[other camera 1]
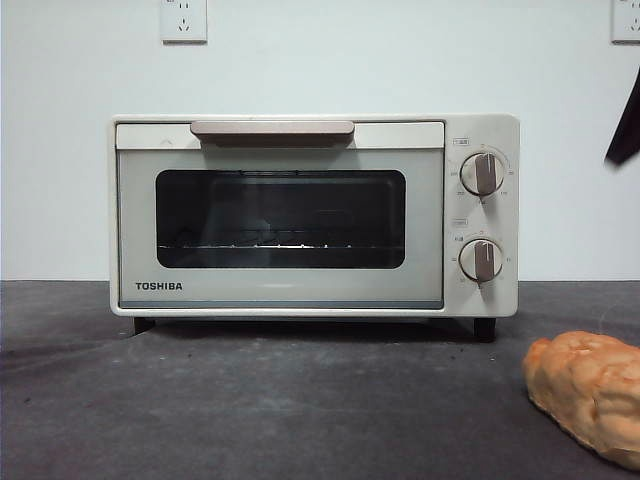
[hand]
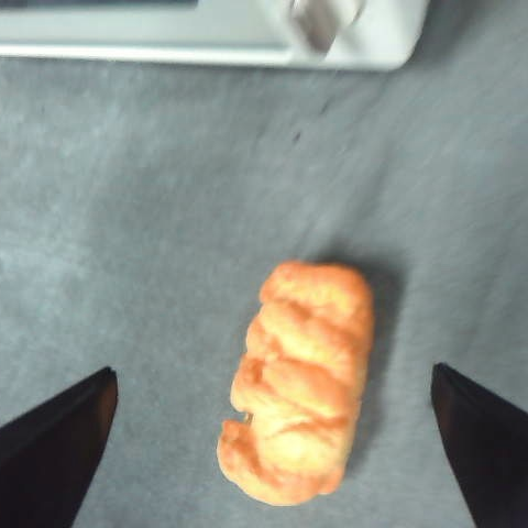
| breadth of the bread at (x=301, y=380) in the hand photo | 6 cm |
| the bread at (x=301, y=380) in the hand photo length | 10 cm |
